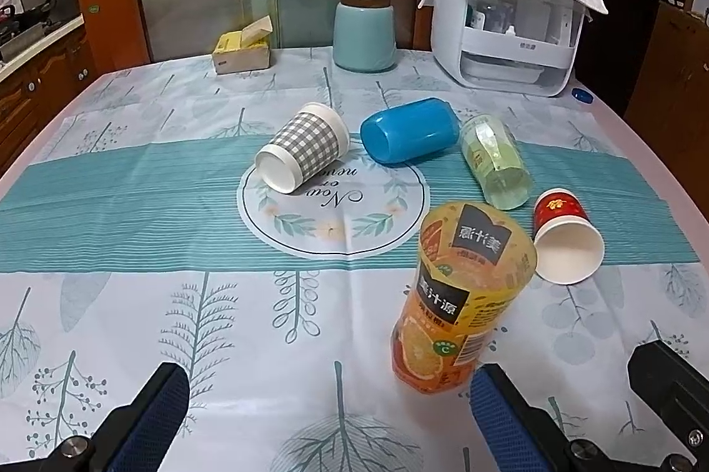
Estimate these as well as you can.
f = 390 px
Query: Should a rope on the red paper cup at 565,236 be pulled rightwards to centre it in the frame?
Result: no
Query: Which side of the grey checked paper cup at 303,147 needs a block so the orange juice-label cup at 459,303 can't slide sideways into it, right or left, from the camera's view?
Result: right
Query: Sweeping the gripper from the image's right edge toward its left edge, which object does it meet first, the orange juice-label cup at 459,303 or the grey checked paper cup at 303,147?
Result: the orange juice-label cup
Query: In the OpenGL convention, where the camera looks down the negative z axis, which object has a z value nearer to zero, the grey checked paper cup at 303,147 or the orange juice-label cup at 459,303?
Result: the orange juice-label cup
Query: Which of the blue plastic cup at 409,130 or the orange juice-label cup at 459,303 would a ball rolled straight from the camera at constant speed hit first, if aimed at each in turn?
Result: the orange juice-label cup
